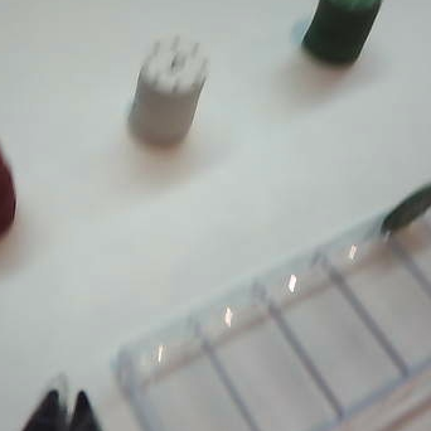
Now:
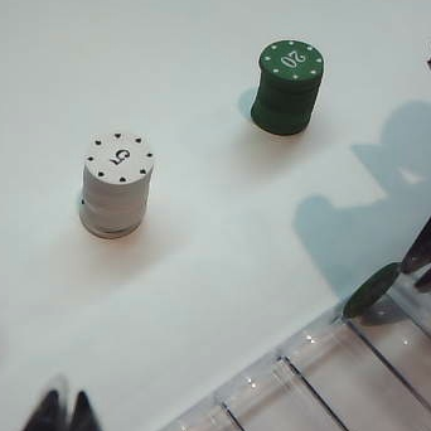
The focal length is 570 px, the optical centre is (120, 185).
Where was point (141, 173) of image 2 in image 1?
[192, 86]
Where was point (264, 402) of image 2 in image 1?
[289, 303]
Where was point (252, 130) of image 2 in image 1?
[303, 58]
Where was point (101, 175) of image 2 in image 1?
[154, 84]
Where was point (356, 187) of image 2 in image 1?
[400, 120]
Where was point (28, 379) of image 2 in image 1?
[72, 263]
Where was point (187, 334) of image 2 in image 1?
[222, 238]
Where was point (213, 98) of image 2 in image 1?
[266, 25]
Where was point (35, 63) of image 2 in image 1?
out of view
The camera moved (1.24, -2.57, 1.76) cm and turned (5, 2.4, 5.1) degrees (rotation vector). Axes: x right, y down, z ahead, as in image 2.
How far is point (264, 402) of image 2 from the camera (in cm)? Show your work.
In image 1: (289, 303)
Lens distortion: small
Without the rotation = (289, 303) rotated by (-5, -2.4, -5.1) degrees = (279, 339)
Parallax in y = 339 - 402 = -63 px
Pixels from centre = 339 - 185 = 154 px
Depth = (focal length * move down - pixels from centre * move ahead) / parallax = (570 * (-2.57) - 154 * 1.76) / (-63) = (-1464.9 - 271.04) / (-63) = -1735.94 / (-63) = 27.6 cm
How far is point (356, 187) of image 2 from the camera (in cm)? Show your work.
In image 1: (400, 120)
Lens distortion: small
Without the rotation = (400, 120) rotated by (-5, -2.4, -5.1) degrees = (364, 148)
Parallax in y = 148 - 187 = -39 px
Pixels from centre = 148 - 185 = -37 px
Depth = (focal length * move down - pixels from centre * move ahead) / parallax = (570 * (-2.57) - (-37) * 1.76) / (-39) = (-1464.9 - (-65.12)) / (-39) = -1399.78 / (-39) = 35.9 cm
